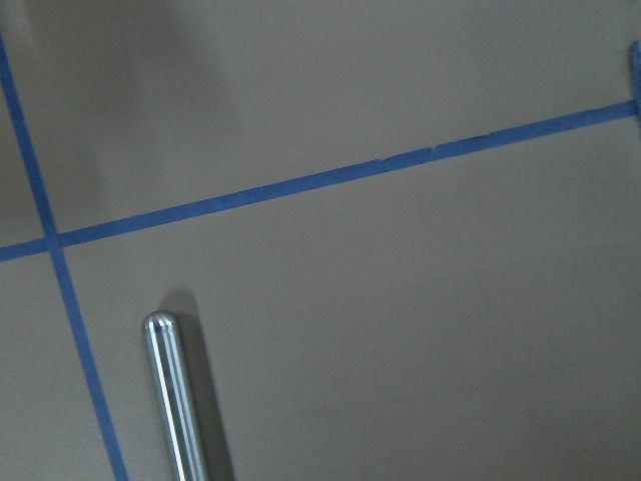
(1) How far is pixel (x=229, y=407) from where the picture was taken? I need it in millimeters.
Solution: 324 mm
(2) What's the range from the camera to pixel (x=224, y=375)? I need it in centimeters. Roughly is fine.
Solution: 32 cm
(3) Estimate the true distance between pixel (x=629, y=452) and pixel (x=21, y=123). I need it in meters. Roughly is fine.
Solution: 0.47 m
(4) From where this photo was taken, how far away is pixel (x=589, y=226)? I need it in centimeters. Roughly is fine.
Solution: 30 cm
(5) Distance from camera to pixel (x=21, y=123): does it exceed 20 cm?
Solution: yes
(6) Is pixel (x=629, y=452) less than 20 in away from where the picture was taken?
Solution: yes
